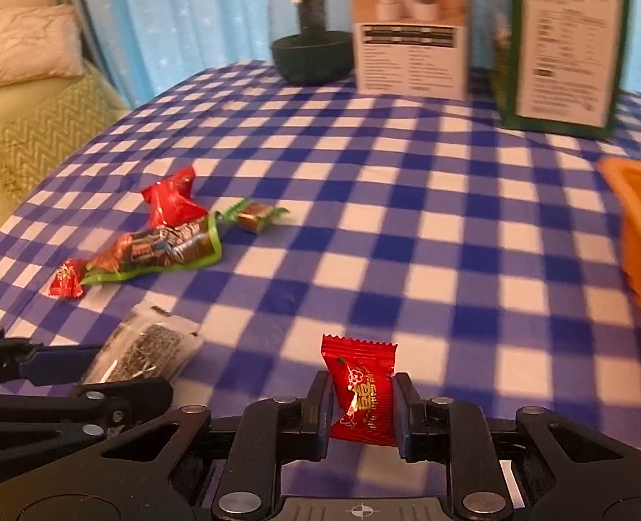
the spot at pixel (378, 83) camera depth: 48.0 centimetres.
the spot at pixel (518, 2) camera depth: 29.4 centimetres.
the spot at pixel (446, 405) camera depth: 9.0 centimetres.
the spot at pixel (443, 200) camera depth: 29.8 centimetres.
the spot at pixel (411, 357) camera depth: 20.4 centimetres.
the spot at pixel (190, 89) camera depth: 62.7 centimetres.
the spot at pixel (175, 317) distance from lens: 20.2 centimetres.
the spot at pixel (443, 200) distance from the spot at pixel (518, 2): 20.9 centimetres.
